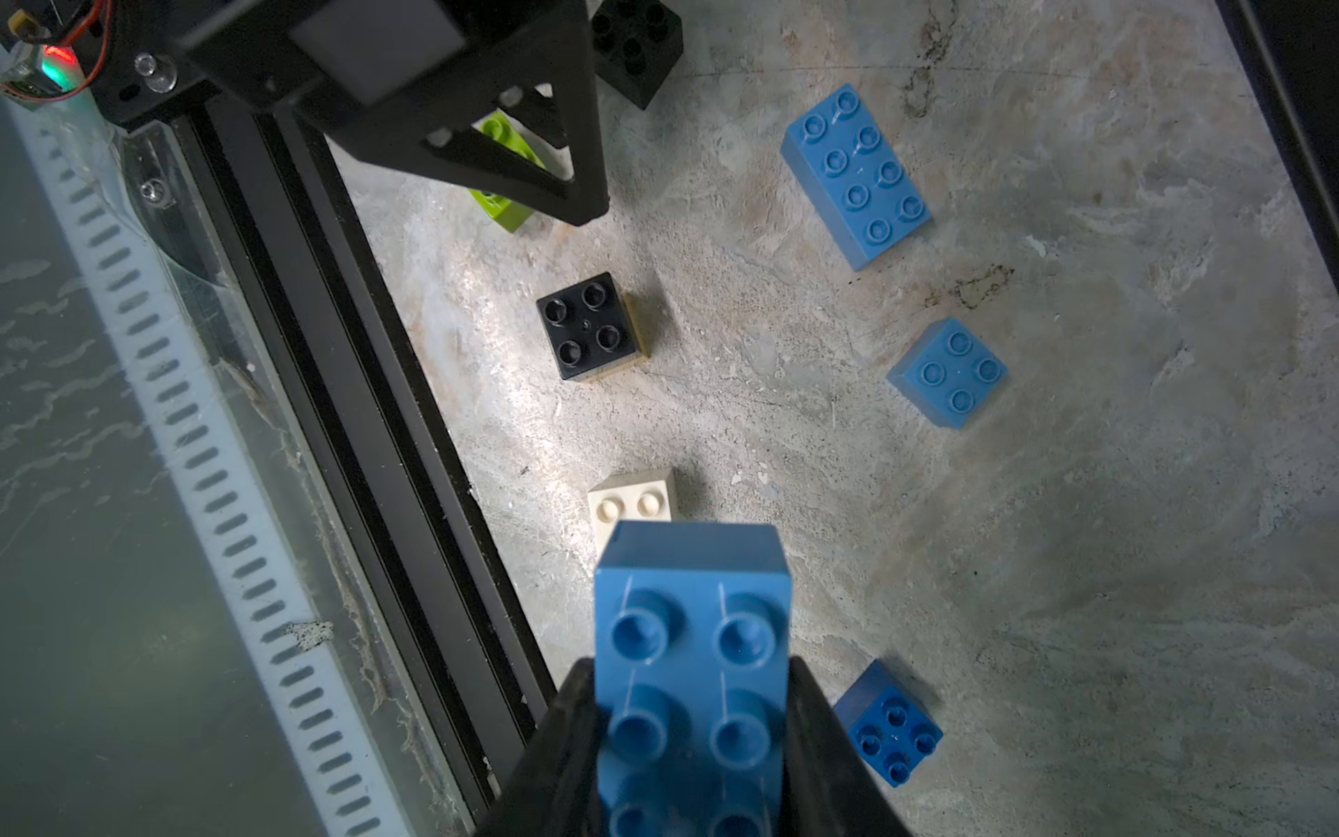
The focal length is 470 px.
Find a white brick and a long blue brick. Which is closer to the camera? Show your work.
White brick: pixel (632, 496), depth ≈ 18.4 cm
Long blue brick: pixel (692, 601), depth ≈ 8.3 cm
Comparison: 8.3 < 18.4
Closer: long blue brick
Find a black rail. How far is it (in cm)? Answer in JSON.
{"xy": [364, 364], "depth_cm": 22.7}
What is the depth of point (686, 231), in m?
0.215
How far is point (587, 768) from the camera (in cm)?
7.5
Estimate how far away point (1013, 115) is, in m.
0.207
